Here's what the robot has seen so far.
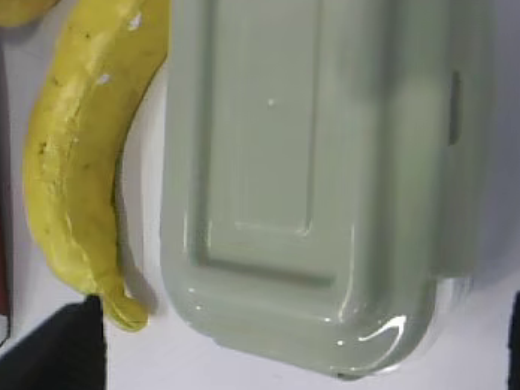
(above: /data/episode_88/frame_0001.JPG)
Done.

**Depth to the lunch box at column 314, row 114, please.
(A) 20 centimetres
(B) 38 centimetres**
(A) 20 centimetres

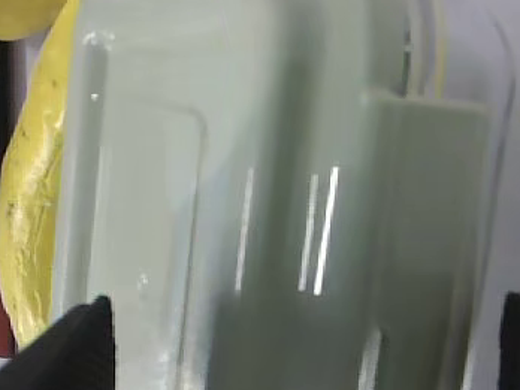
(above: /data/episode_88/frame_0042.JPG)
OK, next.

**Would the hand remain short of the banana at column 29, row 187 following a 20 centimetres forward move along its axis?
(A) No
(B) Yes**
(A) No

